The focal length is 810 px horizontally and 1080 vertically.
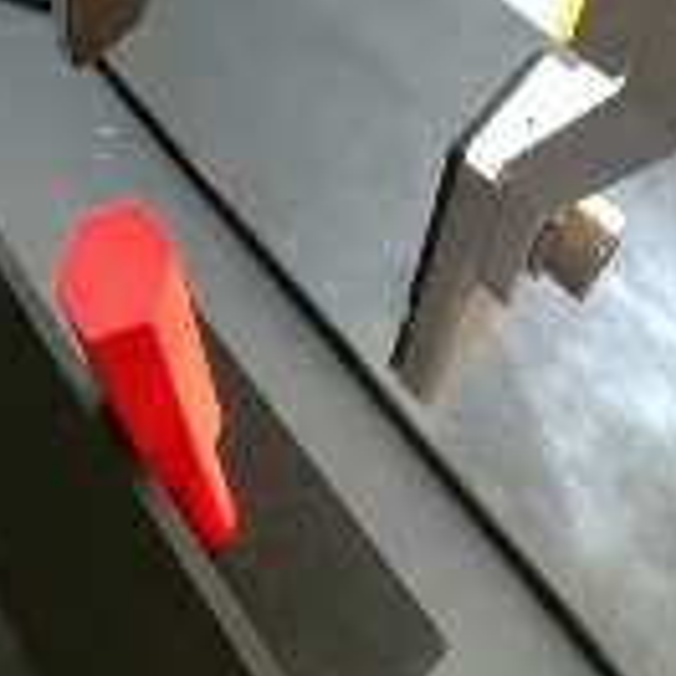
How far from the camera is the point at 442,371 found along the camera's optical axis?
0.403ft

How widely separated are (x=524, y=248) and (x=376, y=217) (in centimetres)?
32.5

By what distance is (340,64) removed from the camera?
0.474 m

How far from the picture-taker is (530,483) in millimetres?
371

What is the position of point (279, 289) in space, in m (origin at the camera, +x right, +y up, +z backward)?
(-0.031, 0.019, -0.418)

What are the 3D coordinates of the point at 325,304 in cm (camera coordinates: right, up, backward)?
(-0.7, 1.3, -40.8)

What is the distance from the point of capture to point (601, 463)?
0.375m

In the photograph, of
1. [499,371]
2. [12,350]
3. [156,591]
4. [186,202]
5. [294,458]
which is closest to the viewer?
[156,591]

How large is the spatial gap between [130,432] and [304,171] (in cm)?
29.3

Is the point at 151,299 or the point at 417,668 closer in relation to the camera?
the point at 151,299

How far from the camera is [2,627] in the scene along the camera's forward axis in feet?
0.576

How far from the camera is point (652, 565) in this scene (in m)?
0.357

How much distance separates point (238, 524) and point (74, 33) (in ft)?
0.382

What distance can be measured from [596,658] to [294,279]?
0.614ft

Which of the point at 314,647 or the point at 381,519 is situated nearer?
the point at 314,647

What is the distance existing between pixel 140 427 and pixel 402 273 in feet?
0.878

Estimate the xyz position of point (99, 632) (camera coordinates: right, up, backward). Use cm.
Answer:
(-4.9, -4.6, -16.2)

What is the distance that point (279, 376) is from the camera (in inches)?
13.82

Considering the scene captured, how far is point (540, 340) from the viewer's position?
40.0 cm

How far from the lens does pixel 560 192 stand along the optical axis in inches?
4.01

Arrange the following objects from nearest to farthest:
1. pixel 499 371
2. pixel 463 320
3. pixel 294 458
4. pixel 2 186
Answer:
pixel 463 320
pixel 294 458
pixel 2 186
pixel 499 371

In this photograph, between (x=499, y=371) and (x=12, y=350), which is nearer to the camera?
(x=12, y=350)

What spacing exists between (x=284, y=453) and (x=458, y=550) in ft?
0.441
